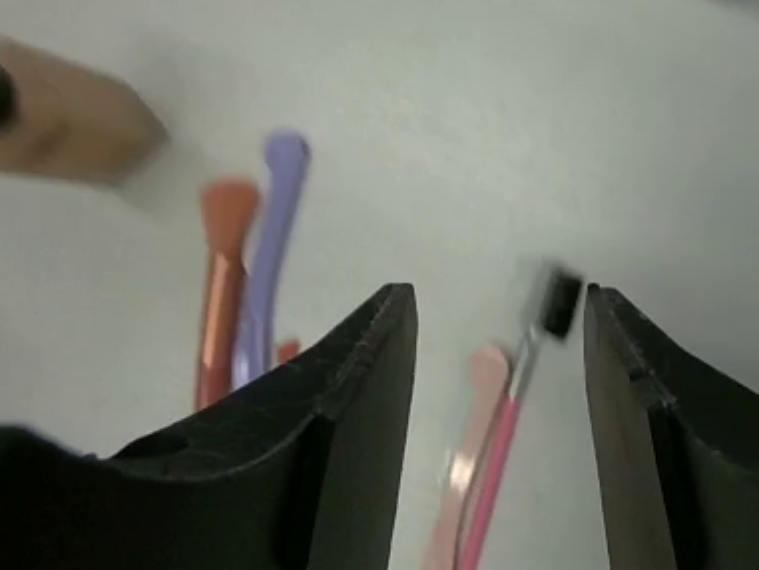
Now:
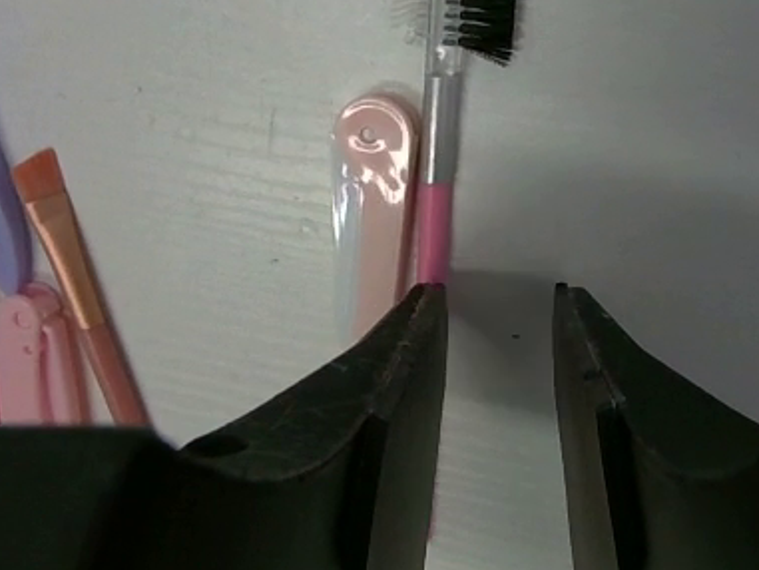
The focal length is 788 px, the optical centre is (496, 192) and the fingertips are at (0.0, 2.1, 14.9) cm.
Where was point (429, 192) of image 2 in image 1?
[510, 403]
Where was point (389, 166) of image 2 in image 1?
[491, 384]
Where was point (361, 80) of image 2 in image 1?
[485, 336]
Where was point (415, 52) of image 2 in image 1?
[517, 328]
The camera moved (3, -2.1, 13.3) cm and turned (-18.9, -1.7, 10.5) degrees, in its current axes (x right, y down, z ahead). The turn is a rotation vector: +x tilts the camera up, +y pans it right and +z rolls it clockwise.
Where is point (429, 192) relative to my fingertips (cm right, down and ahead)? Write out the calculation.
Match in image 1: (510, 403)
Lens distortion: small
Without the rotation = (510, 403) rotated by (18.9, 1.7, -10.5) degrees = (546, 132)
Parallax in x = 546 − 429 = 117 px
Pixels from centre = 546 − 496 = 50 px
Depth = (focal length × move right − pixels from centre × move ahead) ÷ parallax = (788 × 3 − 50 × 13.3) ÷ 117 = (2364 − 665) ÷ 117 = 1699 ÷ 117 = 14.5 cm
Right of the camera = (x − centre x) × depth ÷ focal length = (429 − 496) × 14.5 ÷ 788 = -1.2 cm
Down from the camera = (y − centre y) × depth ÷ focal length = (192 − 192) × 14.5 ÷ 788 = 0.0 cm
From the fingertips = (right, down, depth) − fingertips = (-1.2, 0.0, 14.5) − (0.0, 2.1, 14.9) = (-1.2, -2.1, -0.4) cm
Between the fingers? maybe
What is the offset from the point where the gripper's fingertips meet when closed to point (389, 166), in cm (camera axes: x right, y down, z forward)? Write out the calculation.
Match in image 1: (491, 384)
Lens distortion: small
Without the rotation = (491, 384) rotated by (18.9, 1.7, -10.5) degrees = (525, 117)
Parallax in x = 525 − 389 = 136 px
Pixels from centre = 525 − 496 = 29 px
Depth = (focal length × move right − pixels from centre × move ahead) ÷ parallax = (788 × 3 − 29 × 13.3) ÷ 136 = (2364 − 385.7) ÷ 136 = 1978.3 ÷ 136 = 14.5 cm
Right of the camera = (x − centre x) × depth ÷ focal length = (389 − 496) × 14.5 ÷ 788 = -2.0 cm
Down from the camera = (y − centre y) × depth ÷ focal length = (166 − 192) × 14.5 ÷ 788 = -0.5 cm
From the fingertips = (right, down, depth) − fingertips = (-2.0, -0.5, 14.5) − (0.0, 2.1, 14.9) = (-2.0, -2.6, -0.4) cm
Between the fingers? no
